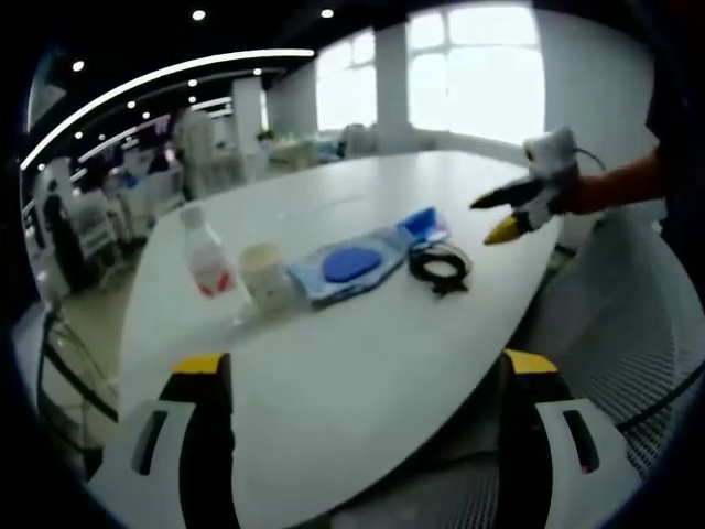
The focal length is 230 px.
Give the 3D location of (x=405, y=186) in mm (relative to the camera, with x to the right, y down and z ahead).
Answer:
(162, -267, 829)

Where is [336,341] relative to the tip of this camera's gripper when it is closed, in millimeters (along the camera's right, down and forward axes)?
(-29, 51, 151)

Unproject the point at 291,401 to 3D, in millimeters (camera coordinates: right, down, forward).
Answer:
(-74, 149, 204)

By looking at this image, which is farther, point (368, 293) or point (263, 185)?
point (263, 185)

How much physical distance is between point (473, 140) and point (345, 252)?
2582mm

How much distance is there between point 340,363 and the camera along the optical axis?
0.25m

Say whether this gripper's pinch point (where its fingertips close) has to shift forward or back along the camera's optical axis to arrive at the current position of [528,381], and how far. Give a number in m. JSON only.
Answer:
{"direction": "back", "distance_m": 0.062}

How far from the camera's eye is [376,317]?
307 mm

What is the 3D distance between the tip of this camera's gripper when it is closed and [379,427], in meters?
0.13

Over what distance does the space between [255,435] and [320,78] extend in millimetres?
5195

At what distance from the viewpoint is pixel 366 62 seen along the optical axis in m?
2.78

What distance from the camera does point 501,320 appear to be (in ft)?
0.93

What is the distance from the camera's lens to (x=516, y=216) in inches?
10.22

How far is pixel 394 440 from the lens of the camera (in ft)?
0.55

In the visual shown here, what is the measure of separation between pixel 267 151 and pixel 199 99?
3.68 meters

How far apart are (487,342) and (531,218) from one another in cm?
17.4

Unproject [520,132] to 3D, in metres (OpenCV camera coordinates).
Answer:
(1.635, -1.303, 1.742)

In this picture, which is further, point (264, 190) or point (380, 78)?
point (380, 78)

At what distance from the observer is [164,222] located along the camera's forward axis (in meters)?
0.70

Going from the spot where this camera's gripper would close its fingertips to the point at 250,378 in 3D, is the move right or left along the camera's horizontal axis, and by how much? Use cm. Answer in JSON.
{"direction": "left", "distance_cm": 12.7}

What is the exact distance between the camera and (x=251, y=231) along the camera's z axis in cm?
54.9

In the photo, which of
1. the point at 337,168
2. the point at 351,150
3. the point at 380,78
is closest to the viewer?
the point at 337,168

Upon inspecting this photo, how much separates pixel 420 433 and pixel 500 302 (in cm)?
23.5

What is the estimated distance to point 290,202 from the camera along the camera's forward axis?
28.71 inches

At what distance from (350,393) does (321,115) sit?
16.440ft

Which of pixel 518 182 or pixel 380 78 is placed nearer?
pixel 518 182

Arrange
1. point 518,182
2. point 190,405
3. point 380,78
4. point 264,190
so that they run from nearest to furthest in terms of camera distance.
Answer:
point 190,405 < point 518,182 < point 264,190 < point 380,78
